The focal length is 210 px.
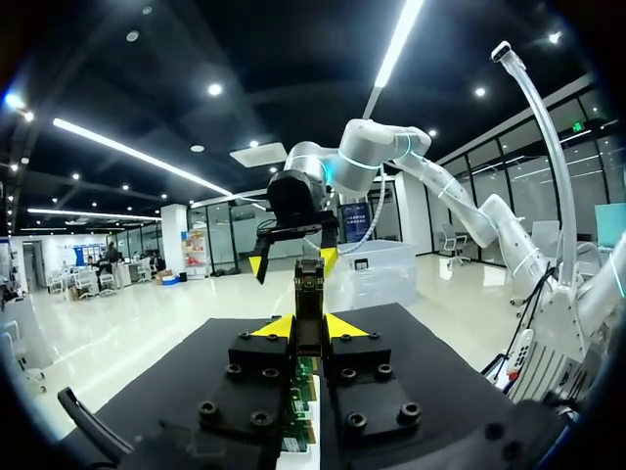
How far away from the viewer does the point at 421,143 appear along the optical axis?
56.6cm

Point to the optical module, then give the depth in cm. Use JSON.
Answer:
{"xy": [309, 286], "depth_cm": 10.8}

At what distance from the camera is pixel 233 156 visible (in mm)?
3299

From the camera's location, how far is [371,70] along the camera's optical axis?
167.4 centimetres

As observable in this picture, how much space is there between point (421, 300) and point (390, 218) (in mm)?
3342

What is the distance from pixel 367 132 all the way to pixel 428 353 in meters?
0.482

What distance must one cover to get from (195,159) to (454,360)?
168.62 inches

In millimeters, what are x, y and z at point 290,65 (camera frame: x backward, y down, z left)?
(-1559, -1788, 245)

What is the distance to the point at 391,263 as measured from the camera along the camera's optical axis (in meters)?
2.290

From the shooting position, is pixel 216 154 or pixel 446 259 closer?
pixel 216 154

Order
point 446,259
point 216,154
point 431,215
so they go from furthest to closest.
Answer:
point 431,215 → point 446,259 → point 216,154

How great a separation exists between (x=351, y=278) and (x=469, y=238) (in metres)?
4.149

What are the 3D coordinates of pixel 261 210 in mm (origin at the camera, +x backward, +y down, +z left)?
(-5499, -779, 1458)

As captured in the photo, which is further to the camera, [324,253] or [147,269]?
[147,269]

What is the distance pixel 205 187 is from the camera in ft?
16.001

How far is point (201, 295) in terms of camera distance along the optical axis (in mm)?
3690

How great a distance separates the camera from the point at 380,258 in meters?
2.289

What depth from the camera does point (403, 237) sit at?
531.3cm
